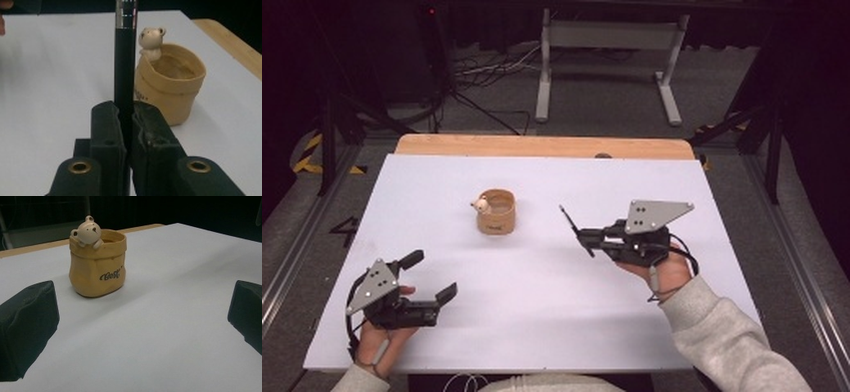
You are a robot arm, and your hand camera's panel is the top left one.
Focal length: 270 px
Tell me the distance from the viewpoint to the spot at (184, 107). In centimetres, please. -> Maybe 31.6 centimetres.
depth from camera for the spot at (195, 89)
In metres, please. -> Close to 0.303 metres.
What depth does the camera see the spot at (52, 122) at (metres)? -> That's 0.310 metres.
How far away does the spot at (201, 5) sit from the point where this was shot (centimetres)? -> It's 139.9 centimetres away.
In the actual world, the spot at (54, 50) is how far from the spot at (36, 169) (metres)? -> Best guess: 0.228 metres.
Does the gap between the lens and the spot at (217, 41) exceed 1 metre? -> No.
